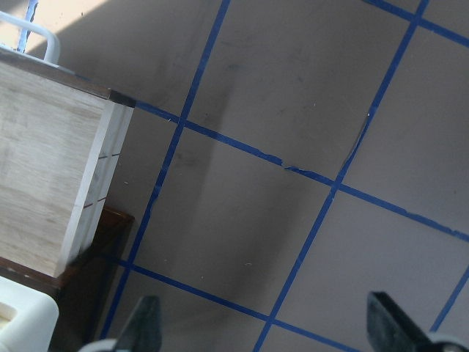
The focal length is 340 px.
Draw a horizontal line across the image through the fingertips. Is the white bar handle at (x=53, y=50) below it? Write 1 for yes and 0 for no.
0

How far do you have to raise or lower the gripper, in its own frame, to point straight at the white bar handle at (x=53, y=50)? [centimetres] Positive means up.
16.1

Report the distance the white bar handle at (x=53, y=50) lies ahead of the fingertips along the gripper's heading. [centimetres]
18.1

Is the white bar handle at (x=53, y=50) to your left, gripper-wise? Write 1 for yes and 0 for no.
1

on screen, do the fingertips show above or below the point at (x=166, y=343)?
above

